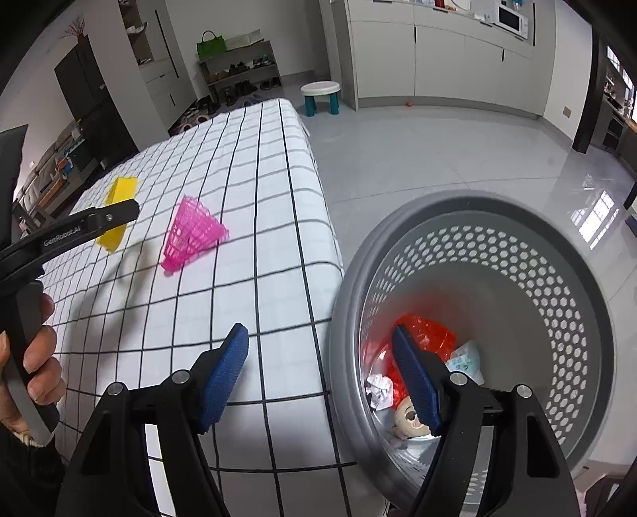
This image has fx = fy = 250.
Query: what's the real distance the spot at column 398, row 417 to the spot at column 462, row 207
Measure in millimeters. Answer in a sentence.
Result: The spot at column 398, row 417 and the spot at column 462, row 207 sit about 266 millimeters from each other.
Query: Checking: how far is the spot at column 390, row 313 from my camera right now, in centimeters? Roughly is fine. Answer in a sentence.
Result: From the lens, the spot at column 390, row 313 is about 27 centimeters away.
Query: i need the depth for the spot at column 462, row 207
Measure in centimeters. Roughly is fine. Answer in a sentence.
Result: The distance between the lens and the spot at column 462, row 207 is 18 centimeters.
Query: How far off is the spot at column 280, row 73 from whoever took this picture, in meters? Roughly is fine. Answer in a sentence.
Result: The spot at column 280, row 73 sits 2.12 meters from the camera.
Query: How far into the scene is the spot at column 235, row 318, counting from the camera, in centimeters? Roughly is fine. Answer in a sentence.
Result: The z-distance from the camera to the spot at column 235, row 318 is 17 centimeters.
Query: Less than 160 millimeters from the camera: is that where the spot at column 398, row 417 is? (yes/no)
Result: no
